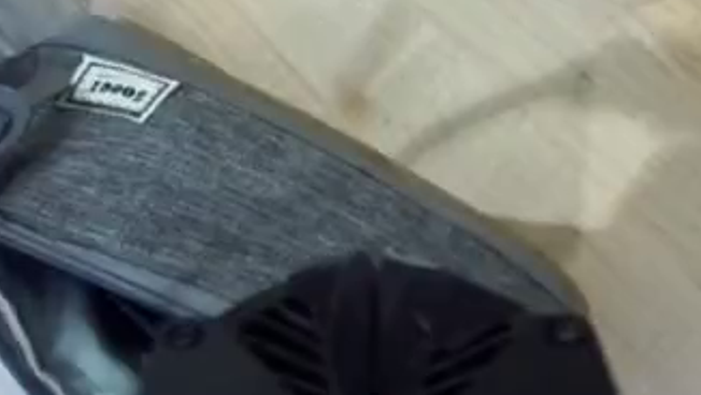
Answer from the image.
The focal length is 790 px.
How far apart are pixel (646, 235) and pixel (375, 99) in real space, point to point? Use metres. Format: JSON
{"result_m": 0.103}
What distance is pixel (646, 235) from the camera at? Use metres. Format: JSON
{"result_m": 0.257}
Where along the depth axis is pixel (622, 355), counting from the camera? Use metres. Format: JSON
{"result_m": 0.265}
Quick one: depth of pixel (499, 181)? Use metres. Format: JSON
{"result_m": 0.270}
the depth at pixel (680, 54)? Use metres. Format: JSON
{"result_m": 0.246}
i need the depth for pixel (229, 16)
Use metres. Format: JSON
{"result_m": 0.293}
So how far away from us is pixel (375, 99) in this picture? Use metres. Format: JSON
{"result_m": 0.280}
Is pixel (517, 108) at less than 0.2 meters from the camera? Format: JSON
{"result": false}
